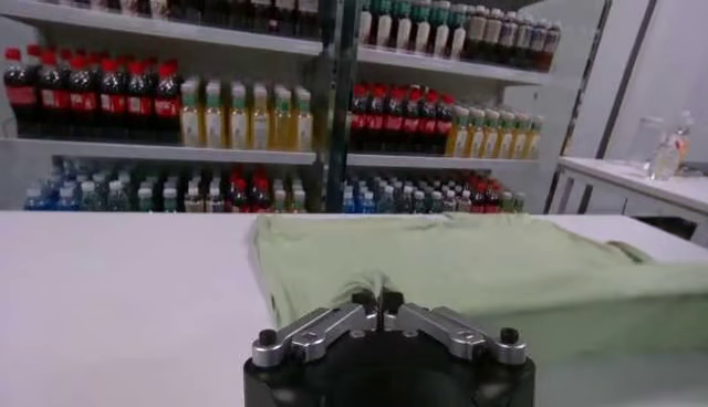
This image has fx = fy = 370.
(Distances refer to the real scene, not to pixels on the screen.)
Euclidean the spot at pixel (170, 264)–the spot at pixel (62, 160):
1226 mm
line length the spot at pixel (20, 265) to the spot at pixel (214, 38):
904 mm
depth to the spot at pixel (62, 160):
1279 mm
measured depth of the spot at pixel (222, 306):
356 mm
real distance the spot at pixel (208, 200) to the spot at pixel (560, 45):
1470 mm
camera-to-spot at pixel (208, 200) distance:
1212 mm
the spot at pixel (20, 265) depth:
367 mm
the spot at pixel (214, 38) camera distance:
1071 mm
